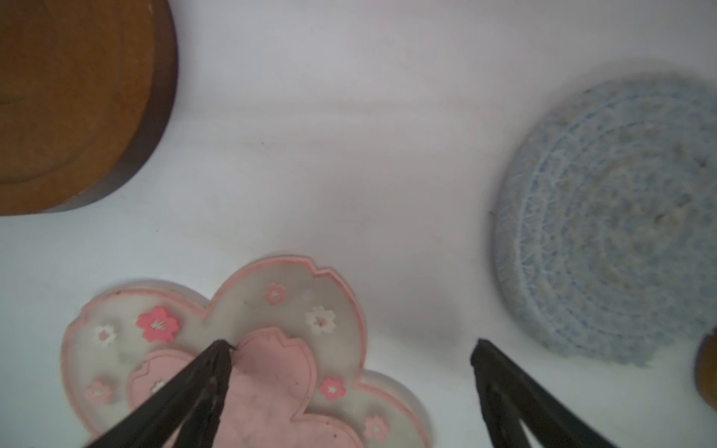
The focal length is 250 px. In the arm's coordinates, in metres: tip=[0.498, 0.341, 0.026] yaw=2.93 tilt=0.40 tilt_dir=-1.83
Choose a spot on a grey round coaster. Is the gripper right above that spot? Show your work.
Grey round coaster: pixel (621, 232)
Spot straight below the gripper: (346, 343)
Error right in the image ~ 0.105 m
Error up in the image ~ 0.043 m
Image right, in the arm's axes = (cos(yaw), sin(yaw)) = (cos(2.93), sin(2.93)) = (-0.978, 0.210)
Image up, in the arm's axes = (-sin(yaw), cos(yaw)) = (-0.210, -0.978)
Move = error right * image right + error up * image up = 0.105 * (-0.978, 0.210) + 0.043 * (-0.210, -0.978) = (-0.112, -0.020) m
Goal = tip + move = (0.498, 0.341) + (-0.112, -0.020) = (0.386, 0.321) m
Length of the move = sqrt((-0.112)**2 + (-0.020)**2) = 0.114 m
Lined up (within 0.02 m)? 0.114 >= 0.02, so no
